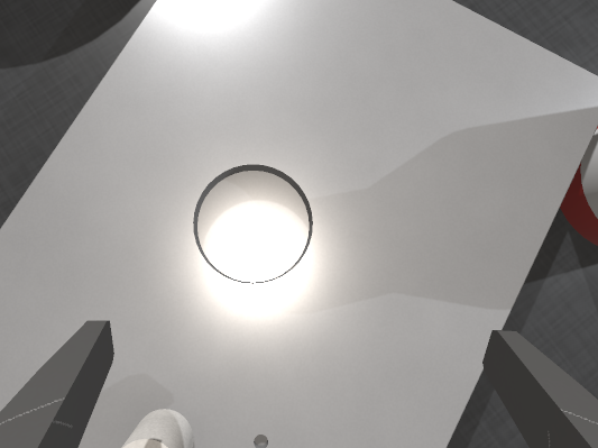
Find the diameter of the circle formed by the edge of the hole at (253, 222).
approx. 40 millimetres
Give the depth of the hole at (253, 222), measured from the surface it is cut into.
approx. 10 millimetres
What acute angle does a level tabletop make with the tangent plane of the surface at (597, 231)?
approx. 90°
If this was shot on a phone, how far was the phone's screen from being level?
approx. 8°
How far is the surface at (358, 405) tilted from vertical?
approx. 90°
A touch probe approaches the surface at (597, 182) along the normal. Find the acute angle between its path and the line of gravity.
approx. 90°
